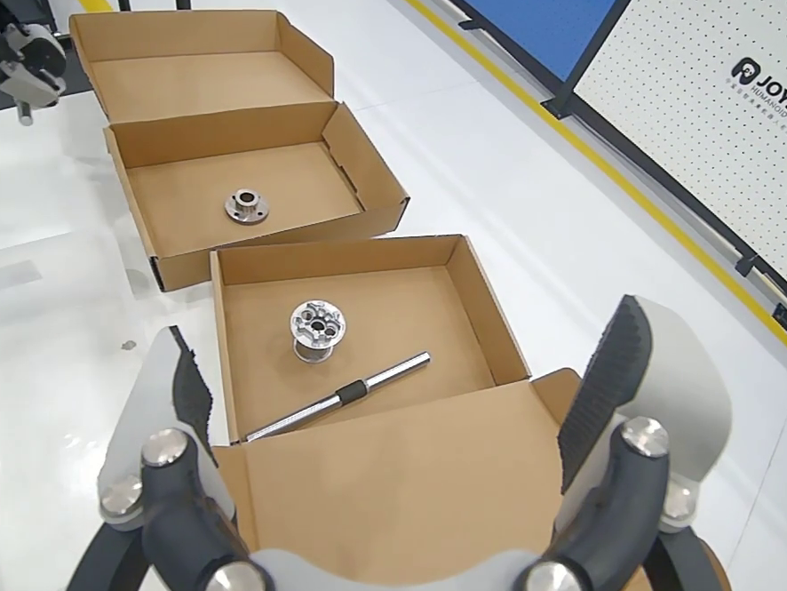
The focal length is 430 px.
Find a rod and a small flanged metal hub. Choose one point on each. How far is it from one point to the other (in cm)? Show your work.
Rod: pixel (358, 389), depth ≈ 46.0 cm
Small flanged metal hub: pixel (314, 323), depth ≈ 46.3 cm
Difference in the image plane ≈ 8.4 cm
Depth difference = 46.3 - 46.0 = 0.3 cm
Total distance = √(difference in the image plane² + depth difference²) = √(8.4² + 0.3²) = 8.4 cm
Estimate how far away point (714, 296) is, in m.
1.473
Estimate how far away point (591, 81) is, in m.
1.810
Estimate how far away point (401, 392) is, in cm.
48.2
